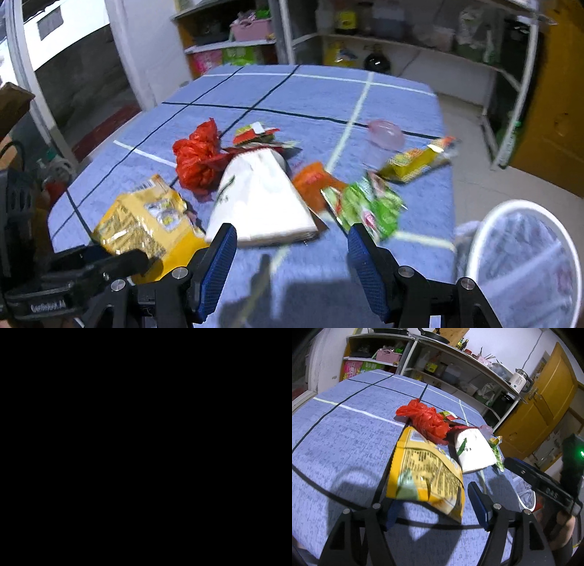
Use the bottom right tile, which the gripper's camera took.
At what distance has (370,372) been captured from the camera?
12.41 inches

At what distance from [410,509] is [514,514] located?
0.103m

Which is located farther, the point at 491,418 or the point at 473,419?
the point at 491,418

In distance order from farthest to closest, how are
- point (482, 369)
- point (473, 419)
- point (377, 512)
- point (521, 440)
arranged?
1. point (521, 440)
2. point (482, 369)
3. point (473, 419)
4. point (377, 512)

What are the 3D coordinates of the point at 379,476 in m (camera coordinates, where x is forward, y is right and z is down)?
(0.119, -0.067, 0.027)

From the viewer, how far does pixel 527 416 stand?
0.896 m

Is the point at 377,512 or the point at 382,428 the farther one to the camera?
the point at 382,428

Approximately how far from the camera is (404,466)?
0.094m

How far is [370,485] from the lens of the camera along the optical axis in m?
0.106

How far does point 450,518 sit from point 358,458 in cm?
13.9

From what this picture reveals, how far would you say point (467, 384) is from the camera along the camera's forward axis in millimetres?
983

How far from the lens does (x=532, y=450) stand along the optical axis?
1245mm

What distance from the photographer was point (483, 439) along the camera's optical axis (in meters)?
0.205

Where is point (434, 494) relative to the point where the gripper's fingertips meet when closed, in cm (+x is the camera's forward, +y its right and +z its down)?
(-4.1, -0.1, -0.1)

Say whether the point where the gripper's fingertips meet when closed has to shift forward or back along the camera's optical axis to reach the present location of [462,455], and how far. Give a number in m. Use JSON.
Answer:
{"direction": "forward", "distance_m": 0.050}

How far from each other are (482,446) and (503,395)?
130.9cm

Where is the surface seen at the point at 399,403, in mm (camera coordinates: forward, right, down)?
(240, -89, -120)

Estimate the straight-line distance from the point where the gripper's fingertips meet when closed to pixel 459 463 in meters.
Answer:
0.082

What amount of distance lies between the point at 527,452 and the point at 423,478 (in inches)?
71.95

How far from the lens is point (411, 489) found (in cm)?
8.3

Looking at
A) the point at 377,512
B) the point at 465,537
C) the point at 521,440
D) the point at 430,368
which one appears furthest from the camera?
the point at 521,440

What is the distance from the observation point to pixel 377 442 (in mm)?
147

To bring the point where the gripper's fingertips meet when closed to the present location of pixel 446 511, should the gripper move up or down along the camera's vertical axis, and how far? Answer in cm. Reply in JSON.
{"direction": "down", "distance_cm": 2.5}

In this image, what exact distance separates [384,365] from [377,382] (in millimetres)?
722

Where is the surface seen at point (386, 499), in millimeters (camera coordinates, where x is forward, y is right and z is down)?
(77, -40, 36)

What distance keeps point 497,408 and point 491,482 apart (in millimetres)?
1217

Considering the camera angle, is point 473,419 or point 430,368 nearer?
point 473,419
